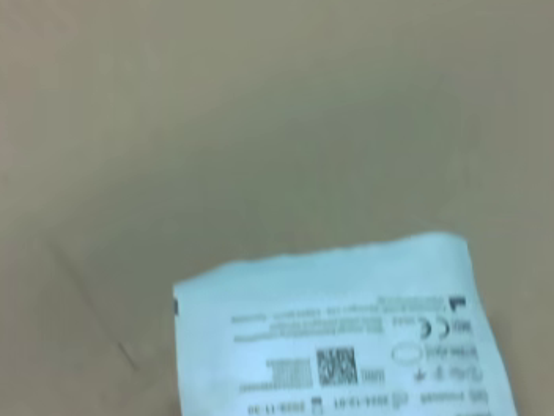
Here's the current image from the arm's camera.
A string stretched from the spot at <488, 363> to the spot at <268, 377> would measure 4.8 centimeters.
Seen from the camera, the spot at <309, 295> lies at a depth of 21.6 centimeters.
The distance of the spot at <101, 167> from the spot at <539, 123> is about 13.1 centimeters.
Between the spot at <488, 363> and the spot at <539, 123>, the lens is nearest to the spot at <488, 363>.
The camera depth at the spot at <216, 243> is 26.8 centimeters.
A straight line from the spot at <117, 85> to the spot at <216, 243> would be 7.0 centimeters long.
The range from the camera to the spot at <101, 167> is 28.6 centimeters.
